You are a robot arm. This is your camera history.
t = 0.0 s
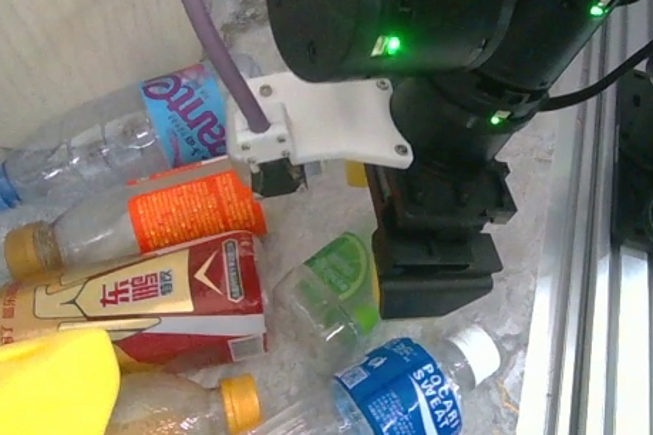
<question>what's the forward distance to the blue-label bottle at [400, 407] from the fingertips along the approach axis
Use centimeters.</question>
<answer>12.6 cm along the approach axis.</answer>
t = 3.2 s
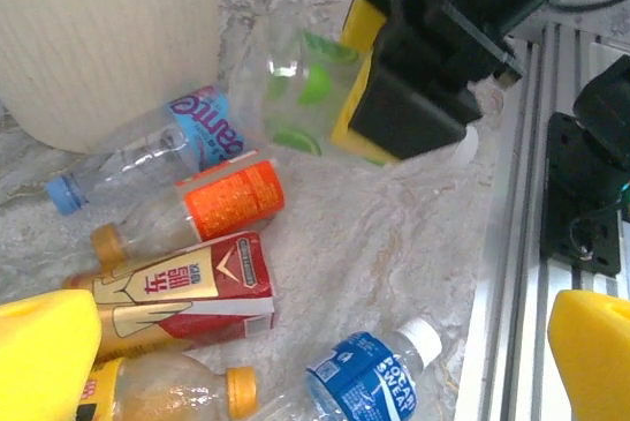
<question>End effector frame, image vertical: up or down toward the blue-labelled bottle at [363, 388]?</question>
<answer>Go down to aim at the blue-labelled bottle at [363, 388].</answer>
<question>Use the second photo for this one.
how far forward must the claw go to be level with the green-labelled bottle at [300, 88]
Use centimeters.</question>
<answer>14.9 cm from the fingertips.</answer>
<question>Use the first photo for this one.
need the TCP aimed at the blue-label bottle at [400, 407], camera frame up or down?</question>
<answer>It has to go down to point at the blue-label bottle at [400, 407].</answer>
